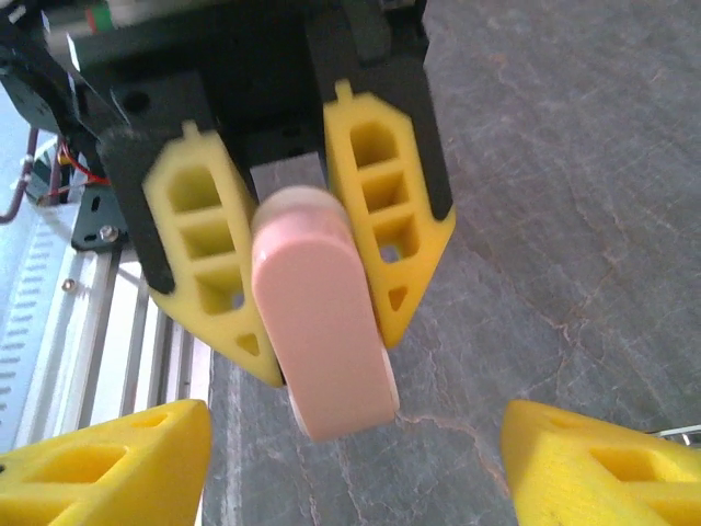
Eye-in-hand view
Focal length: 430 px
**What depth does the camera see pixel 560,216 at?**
Around 12.8 in.

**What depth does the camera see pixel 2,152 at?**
Around 16.6 in.

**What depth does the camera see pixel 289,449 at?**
Around 10.4 in.

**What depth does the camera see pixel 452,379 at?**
Around 10.8 in.

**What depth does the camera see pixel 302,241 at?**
Around 3.1 in.

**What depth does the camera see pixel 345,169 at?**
Around 4.0 in.

